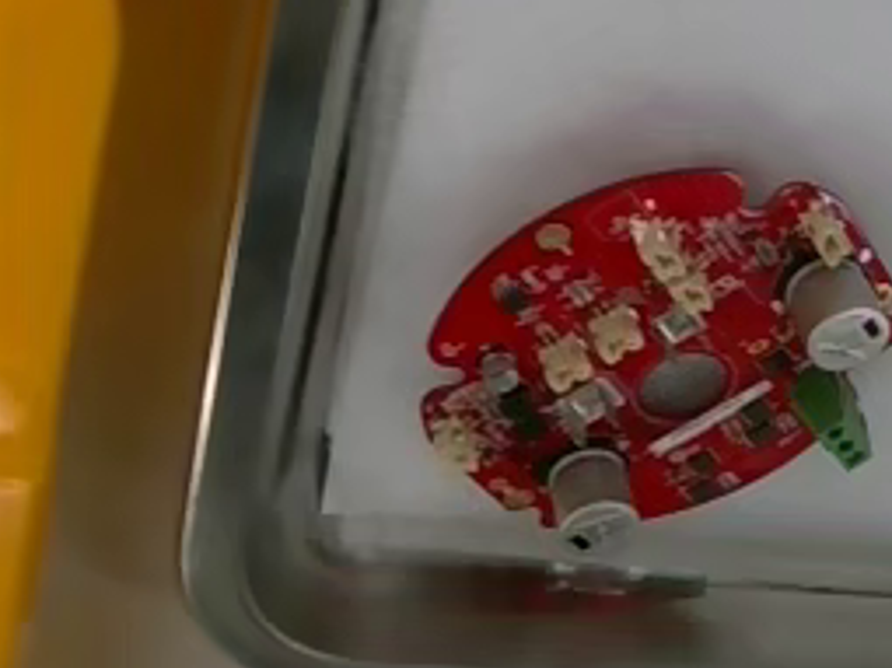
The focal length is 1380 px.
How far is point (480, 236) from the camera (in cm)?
25.3
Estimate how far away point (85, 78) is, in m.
0.160
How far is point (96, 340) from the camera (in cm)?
25.7
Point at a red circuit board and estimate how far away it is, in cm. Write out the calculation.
Position in the image: (571, 327)
Edges: (435, 443), (873, 248)
Size in the image = sqrt((873 - 435)^2 + (443 - 248)^2) = 479 px
Real size: about 9.2 cm
Depth = focal length * real size / size in the image = 1380 * 9.2 / 479 = 26.5 cm
